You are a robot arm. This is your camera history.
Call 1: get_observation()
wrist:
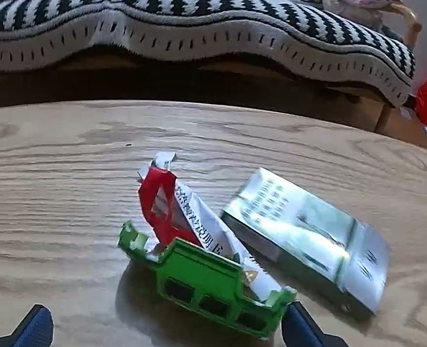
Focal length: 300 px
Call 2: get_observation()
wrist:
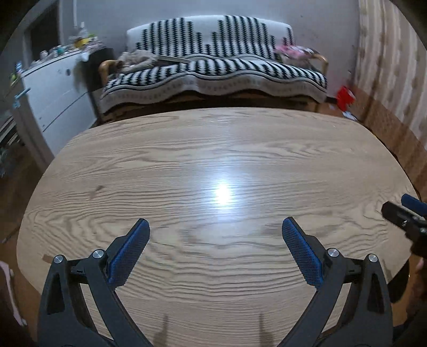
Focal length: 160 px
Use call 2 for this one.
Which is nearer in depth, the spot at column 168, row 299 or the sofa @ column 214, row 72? The spot at column 168, row 299
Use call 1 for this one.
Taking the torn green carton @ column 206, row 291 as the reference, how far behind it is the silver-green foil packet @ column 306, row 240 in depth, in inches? Approximately 1.9 in
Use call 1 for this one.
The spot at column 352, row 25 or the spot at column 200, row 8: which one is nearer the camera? The spot at column 200, row 8
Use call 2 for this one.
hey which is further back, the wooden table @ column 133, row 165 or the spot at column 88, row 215 The wooden table @ column 133, row 165
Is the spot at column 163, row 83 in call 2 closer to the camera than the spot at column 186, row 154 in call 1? No
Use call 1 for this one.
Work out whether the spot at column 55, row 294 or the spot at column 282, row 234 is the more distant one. The spot at column 282, row 234
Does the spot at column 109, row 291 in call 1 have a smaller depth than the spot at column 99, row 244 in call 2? Yes
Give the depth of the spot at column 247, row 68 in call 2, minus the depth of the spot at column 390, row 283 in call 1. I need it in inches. 27.5 in
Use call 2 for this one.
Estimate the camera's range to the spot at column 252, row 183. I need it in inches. Approximately 10.2 in
